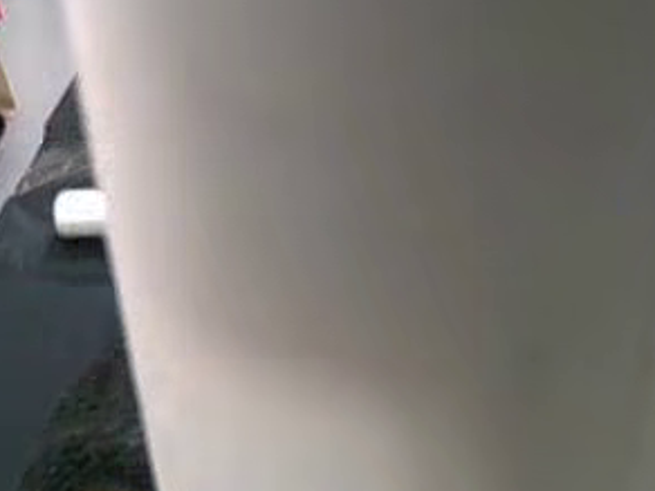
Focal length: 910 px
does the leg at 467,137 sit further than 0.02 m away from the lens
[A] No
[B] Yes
[B] Yes
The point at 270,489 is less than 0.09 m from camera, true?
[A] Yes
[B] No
[A] Yes
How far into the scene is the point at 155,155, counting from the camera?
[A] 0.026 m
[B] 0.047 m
[B] 0.047 m
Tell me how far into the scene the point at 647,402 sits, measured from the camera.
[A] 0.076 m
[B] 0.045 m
[B] 0.045 m
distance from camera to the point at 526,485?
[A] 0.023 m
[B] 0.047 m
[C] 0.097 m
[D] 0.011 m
[B] 0.047 m
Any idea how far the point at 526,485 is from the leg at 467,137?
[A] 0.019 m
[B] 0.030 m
[A] 0.019 m
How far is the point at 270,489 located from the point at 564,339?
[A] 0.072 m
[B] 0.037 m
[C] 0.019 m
[C] 0.019 m
